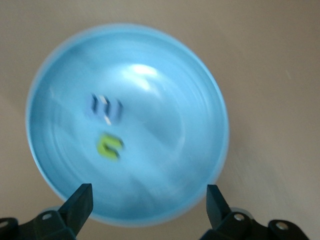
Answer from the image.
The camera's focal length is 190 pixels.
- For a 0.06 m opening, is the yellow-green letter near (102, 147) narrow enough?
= Yes
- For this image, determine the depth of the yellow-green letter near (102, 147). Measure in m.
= 0.209
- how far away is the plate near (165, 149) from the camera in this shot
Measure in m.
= 0.214
